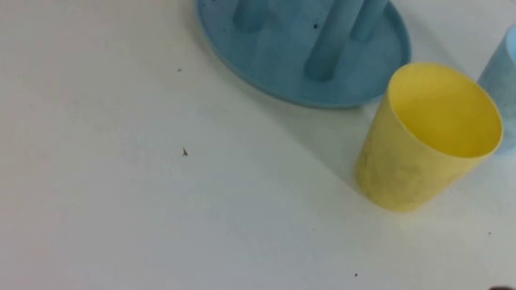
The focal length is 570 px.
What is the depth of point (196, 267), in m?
0.34
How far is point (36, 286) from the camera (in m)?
0.31
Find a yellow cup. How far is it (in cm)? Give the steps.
Location: (437, 126)
Opposite edges: (403, 210), (462, 73)
Apparent size = √((462 - 403)² + (210 - 73)²) = 149 px
True size ≈ 10.0 cm
Distance = focal length · true size / apparent size = 570 · 10.0 / 149 = 38.3 cm
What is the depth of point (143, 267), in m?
0.33
